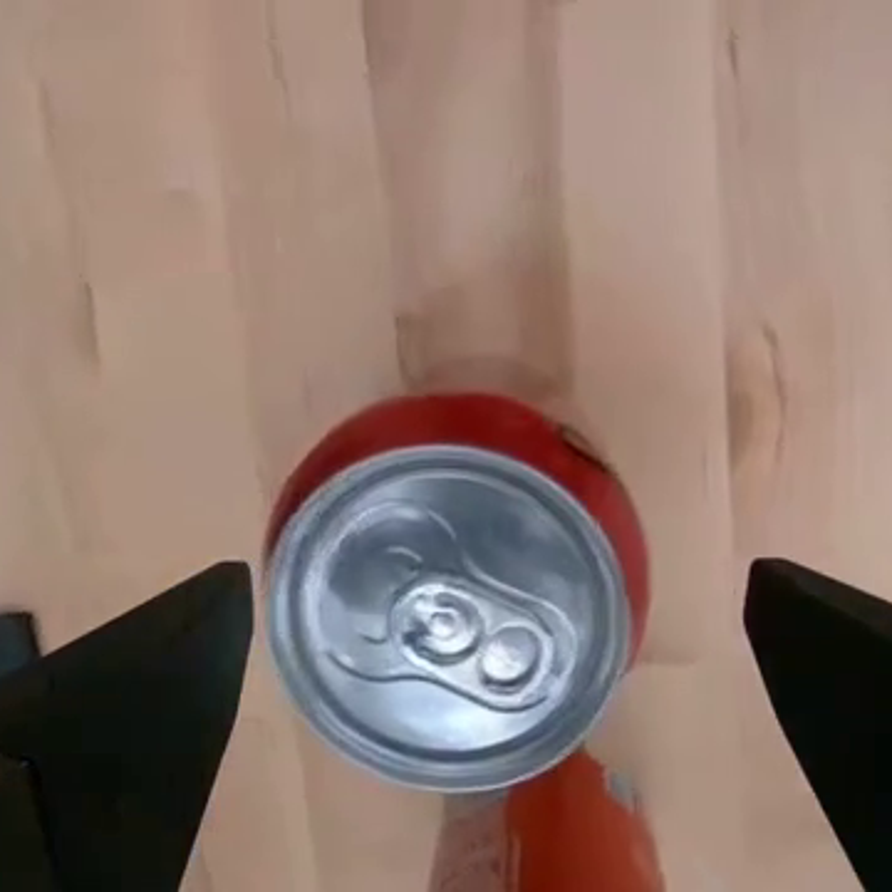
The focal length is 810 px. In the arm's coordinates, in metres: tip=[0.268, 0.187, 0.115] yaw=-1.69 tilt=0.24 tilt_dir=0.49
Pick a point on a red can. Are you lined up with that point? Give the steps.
Red can: pixel (452, 623)
Where the gripper would land: (514, 573)
Gap right in the picture ≈ -0.008 m
Gap up in the picture ≈ -0.007 m
Picture right, in the arm's axes = (cos(yaw), sin(yaw)) = (cos(-1.69), sin(-1.69)) = (-0.119, -0.993)
Picture up, in the arm's axes = (-sin(yaw), cos(yaw)) = (0.993, -0.119)
Move = gap right × picture right + gap up × picture up = -0.008 × (-0.119, -0.993) + (-0.007) × (0.993, -0.119) = (-0.006, 0.009) m
New position = tip + move = (0.268, 0.187) + (-0.006, 0.009) = (0.262, 0.196) m
Length of the move = √((-0.006)² + 0.009²) = 0.011 m
Lined up (within 0.02 m)? 0.011 < 0.02, so yes
